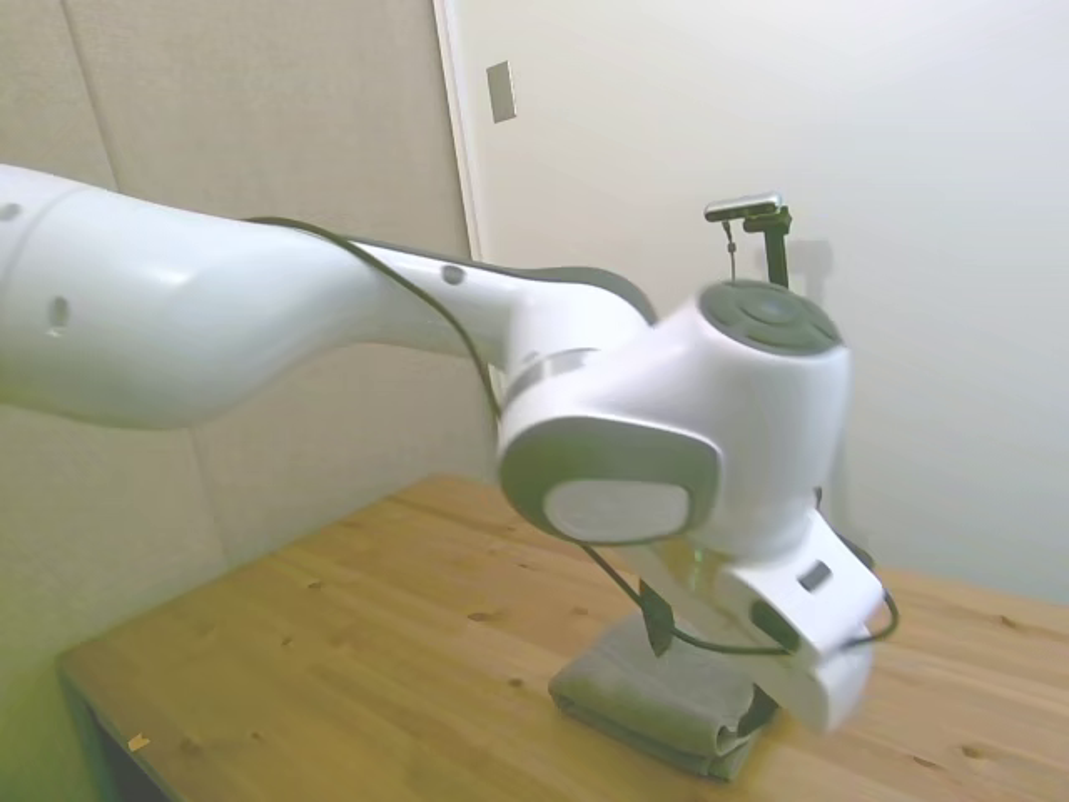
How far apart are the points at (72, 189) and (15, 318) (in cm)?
6.7
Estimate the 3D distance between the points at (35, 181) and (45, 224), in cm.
3.5
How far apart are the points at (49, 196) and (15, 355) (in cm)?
7.0
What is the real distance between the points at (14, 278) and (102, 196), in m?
0.056
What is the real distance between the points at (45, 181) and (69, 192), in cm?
1.6
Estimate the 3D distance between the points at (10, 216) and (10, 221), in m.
0.003
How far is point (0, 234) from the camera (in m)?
0.263
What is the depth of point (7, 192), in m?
0.275
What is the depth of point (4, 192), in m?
0.274
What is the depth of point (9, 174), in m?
0.288
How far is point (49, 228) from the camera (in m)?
0.269
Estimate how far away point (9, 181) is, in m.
0.281
